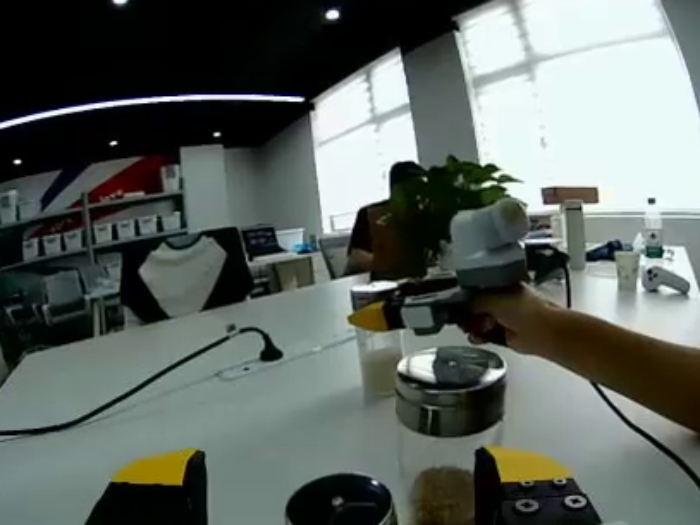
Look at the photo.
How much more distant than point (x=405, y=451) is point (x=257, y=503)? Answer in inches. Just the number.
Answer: 2.7
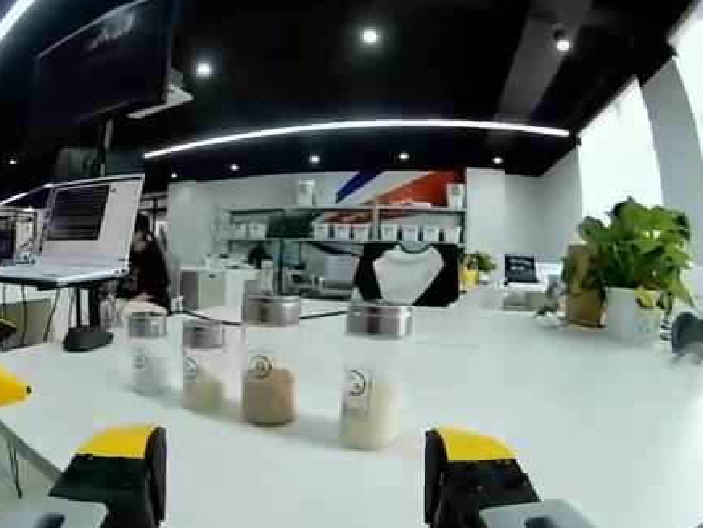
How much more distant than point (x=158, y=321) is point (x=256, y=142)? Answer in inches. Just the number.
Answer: 186.2
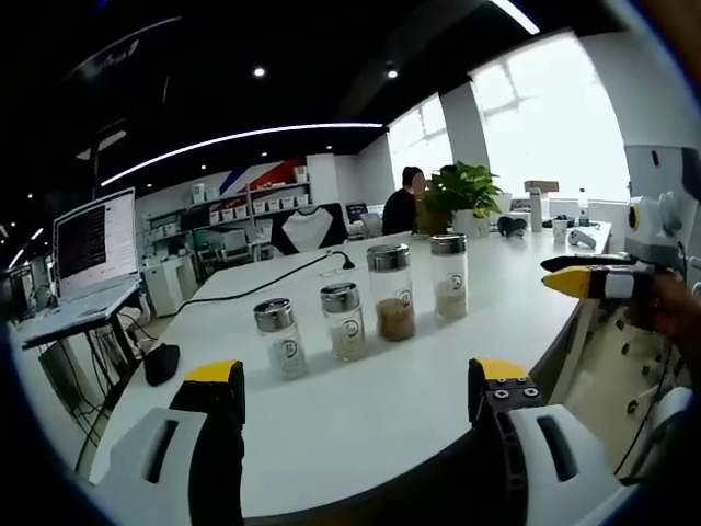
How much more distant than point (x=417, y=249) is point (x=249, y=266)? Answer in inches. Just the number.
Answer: 7.3
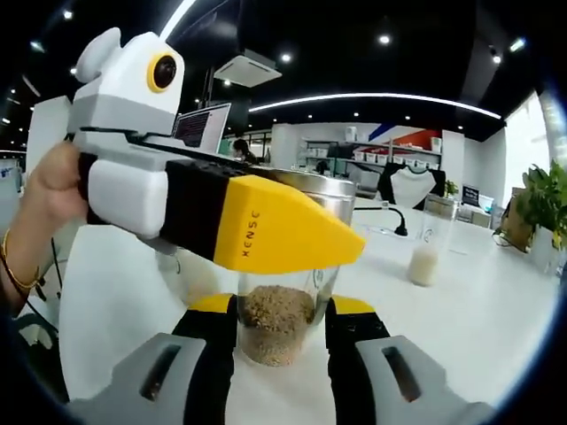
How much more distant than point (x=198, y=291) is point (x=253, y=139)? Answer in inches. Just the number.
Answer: 209.0
